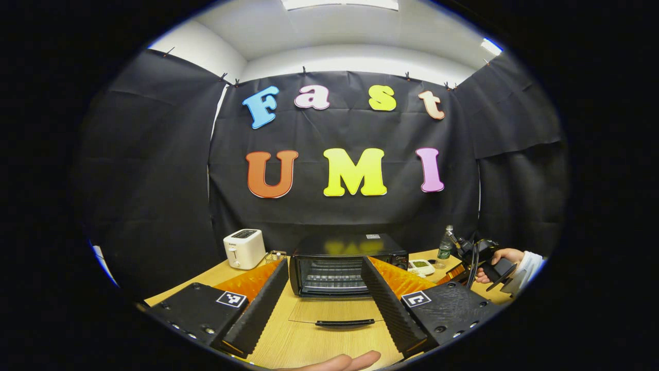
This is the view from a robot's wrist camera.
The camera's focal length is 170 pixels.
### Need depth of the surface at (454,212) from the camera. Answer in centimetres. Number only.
77.1

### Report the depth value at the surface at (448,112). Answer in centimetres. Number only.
76.9

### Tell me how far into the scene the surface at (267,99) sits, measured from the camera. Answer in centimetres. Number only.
83.6

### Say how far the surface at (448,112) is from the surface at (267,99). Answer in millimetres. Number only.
1191

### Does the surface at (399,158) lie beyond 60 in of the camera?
No

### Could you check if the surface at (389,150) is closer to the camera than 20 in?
No

